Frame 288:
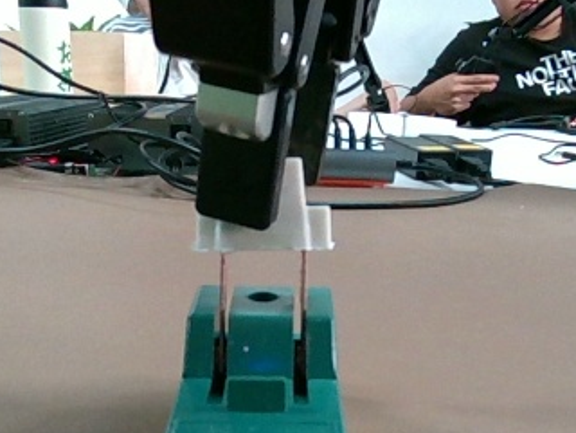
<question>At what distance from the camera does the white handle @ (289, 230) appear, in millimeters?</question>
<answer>198 millimetres</answer>
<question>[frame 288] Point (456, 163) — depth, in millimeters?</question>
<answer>738 millimetres</answer>
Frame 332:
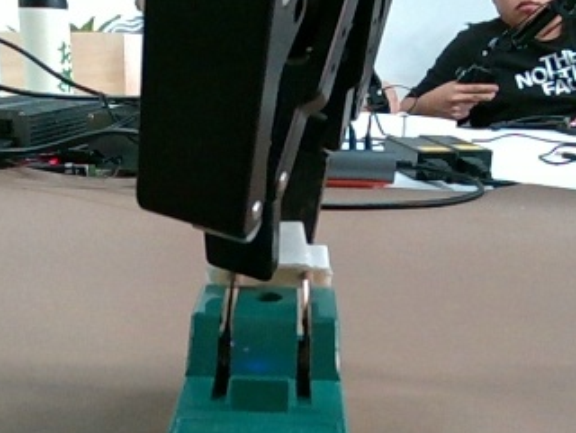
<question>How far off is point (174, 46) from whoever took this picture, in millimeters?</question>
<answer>155 millimetres</answer>
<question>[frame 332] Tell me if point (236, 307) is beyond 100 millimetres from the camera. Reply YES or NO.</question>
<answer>YES</answer>
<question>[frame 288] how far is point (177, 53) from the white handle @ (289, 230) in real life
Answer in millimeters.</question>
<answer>62 millimetres</answer>
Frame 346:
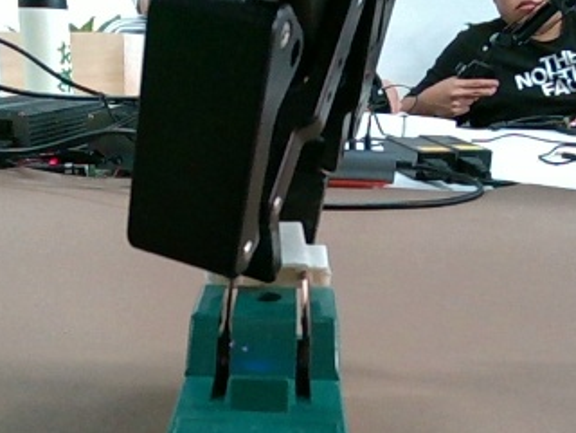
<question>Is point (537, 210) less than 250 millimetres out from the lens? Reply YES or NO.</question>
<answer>NO</answer>
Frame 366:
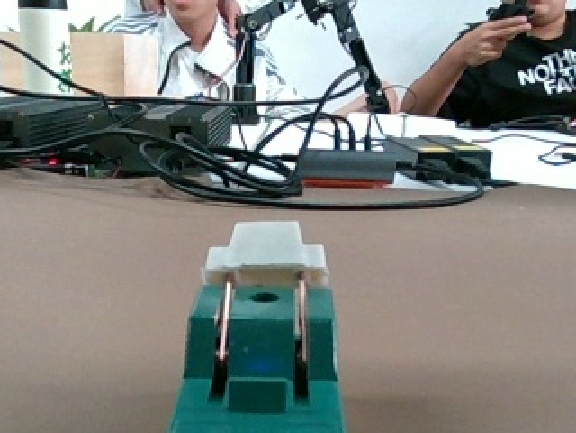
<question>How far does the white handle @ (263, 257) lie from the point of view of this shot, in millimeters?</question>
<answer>218 millimetres</answer>
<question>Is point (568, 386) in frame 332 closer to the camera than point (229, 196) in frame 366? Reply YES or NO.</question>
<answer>YES</answer>
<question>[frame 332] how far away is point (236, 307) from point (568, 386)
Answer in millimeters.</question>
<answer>140 millimetres</answer>
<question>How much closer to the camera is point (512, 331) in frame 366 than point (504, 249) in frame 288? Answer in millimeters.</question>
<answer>136 millimetres</answer>
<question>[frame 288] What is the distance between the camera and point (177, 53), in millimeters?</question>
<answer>158 millimetres</answer>
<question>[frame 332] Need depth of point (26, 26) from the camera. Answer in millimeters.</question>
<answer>1040 millimetres</answer>
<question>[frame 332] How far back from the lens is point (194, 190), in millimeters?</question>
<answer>163 millimetres</answer>
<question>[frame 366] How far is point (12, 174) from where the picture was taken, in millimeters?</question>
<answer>664 millimetres</answer>
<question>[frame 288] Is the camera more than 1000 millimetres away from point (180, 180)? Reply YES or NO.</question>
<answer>NO</answer>
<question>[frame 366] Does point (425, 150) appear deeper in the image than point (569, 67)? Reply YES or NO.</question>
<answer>NO</answer>
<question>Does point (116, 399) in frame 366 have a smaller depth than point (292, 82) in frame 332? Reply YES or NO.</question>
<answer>NO</answer>
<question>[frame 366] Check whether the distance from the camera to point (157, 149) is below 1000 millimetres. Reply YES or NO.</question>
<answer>YES</answer>
